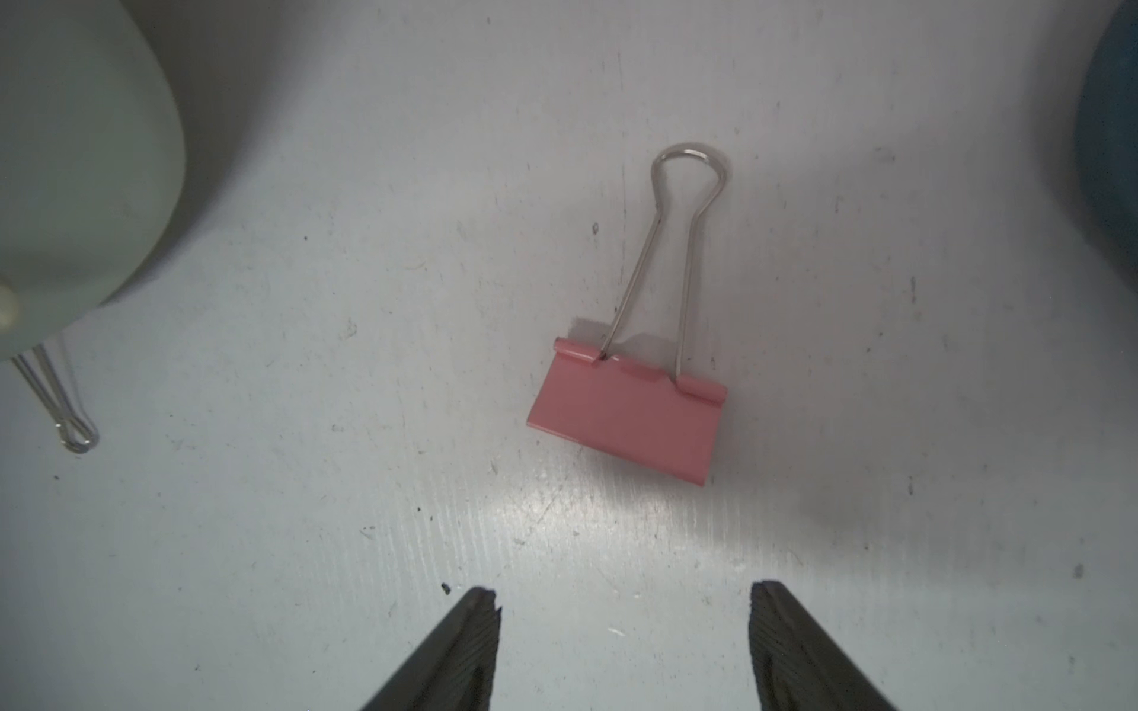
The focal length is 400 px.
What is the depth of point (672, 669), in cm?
13.2
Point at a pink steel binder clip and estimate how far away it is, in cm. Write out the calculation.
Location: (610, 403)
Endpoints: (614, 454), (718, 157)
Span in the image = √((718 − 614)² + (454 − 157)²) = 315 px
Actual span ≈ 7.8 cm
Distance from the camera = focal length × actual span ÷ span in the image = 400 × 7.8 ÷ 315 = 9.9 cm
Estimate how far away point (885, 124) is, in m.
0.097
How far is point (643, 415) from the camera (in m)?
0.107
